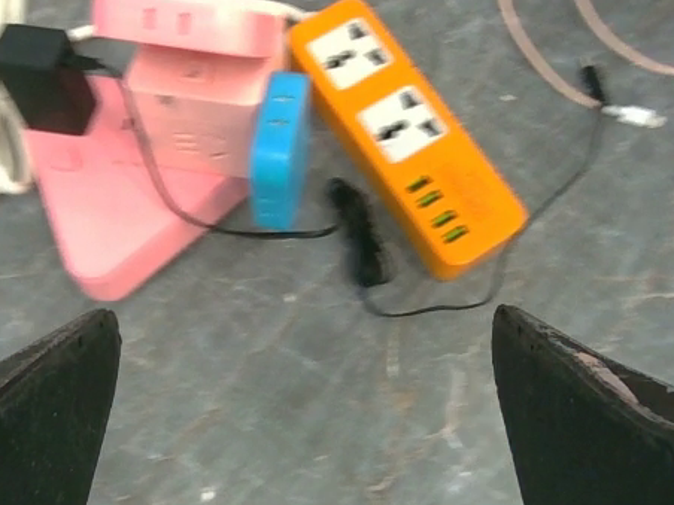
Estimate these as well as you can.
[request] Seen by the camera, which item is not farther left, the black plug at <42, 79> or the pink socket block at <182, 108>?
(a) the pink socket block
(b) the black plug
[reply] (a) the pink socket block
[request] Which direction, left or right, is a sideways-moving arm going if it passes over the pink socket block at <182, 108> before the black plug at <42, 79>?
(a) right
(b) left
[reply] (b) left
